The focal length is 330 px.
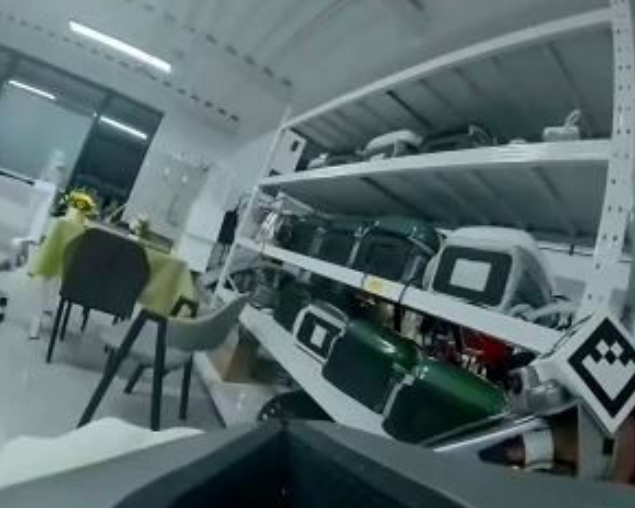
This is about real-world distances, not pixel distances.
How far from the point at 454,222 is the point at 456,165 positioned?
67.4 cm

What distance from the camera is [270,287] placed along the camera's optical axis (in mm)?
1899

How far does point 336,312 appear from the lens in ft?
4.476

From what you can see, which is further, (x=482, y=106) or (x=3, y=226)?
(x=3, y=226)

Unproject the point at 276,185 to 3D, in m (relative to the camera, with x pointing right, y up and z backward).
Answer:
(-0.240, 0.419, -1.952)

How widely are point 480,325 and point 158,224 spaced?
4364mm

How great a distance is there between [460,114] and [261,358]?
1805 mm

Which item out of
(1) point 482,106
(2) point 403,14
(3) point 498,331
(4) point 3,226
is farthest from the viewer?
(2) point 403,14

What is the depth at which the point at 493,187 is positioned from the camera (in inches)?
40.36

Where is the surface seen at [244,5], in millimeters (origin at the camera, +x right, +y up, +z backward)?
(-568, 2112, -2359)

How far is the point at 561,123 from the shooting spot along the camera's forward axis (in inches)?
44.55

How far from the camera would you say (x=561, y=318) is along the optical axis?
0.741m

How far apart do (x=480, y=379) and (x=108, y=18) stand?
434.4 centimetres

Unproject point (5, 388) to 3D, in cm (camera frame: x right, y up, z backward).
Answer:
(-134.2, -59.3, -100.0)

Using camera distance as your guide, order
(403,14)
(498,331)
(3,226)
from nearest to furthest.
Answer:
(498,331)
(3,226)
(403,14)

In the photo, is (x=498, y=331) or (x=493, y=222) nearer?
(x=498, y=331)

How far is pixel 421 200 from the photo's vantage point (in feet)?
4.679

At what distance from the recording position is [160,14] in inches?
104.40

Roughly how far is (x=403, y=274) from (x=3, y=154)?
5.282 m

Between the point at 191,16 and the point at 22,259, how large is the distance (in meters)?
2.653

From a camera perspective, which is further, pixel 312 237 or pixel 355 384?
pixel 312 237

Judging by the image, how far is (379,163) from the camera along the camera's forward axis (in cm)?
119.2

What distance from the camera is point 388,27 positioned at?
2.203m
